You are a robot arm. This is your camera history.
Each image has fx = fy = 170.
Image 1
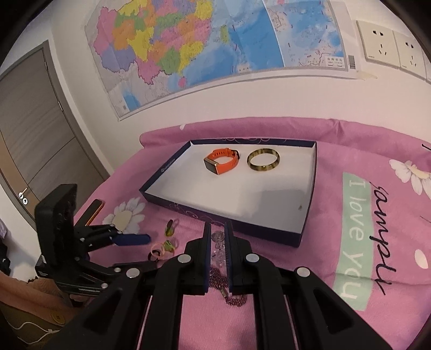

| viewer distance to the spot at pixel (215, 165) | 29.5 cm |
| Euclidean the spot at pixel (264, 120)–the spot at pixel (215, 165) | 16.6 cm |
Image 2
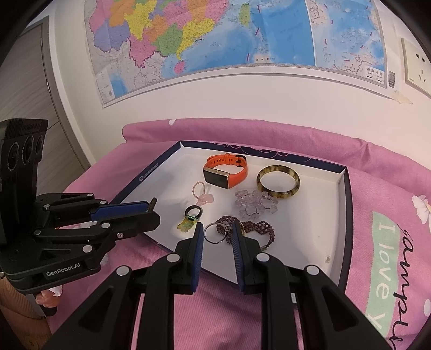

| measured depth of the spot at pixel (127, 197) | 23.3 cm |
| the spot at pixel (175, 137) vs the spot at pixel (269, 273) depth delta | 34.1 cm |
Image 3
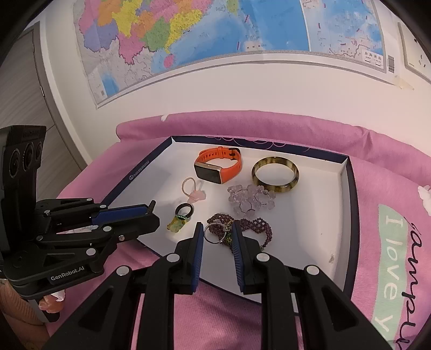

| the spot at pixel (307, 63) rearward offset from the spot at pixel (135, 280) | 10.7 cm |
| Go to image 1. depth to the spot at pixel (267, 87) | 30.1 cm |
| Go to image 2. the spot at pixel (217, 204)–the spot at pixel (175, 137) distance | 26.9 cm |
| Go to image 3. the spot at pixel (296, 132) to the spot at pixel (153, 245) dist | 26.6 cm |
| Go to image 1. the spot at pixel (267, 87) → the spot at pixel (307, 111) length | 10.1 cm |
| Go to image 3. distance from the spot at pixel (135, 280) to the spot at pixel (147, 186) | 20.1 cm |
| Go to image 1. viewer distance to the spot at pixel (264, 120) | 34.8 cm |
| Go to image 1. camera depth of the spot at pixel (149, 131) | 61.4 cm |
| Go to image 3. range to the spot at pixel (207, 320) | 10.4 cm |
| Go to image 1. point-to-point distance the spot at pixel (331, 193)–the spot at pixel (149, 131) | 65.2 cm |
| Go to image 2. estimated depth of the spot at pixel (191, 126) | 36.9 cm |
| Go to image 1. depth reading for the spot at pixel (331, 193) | 19.5 cm |
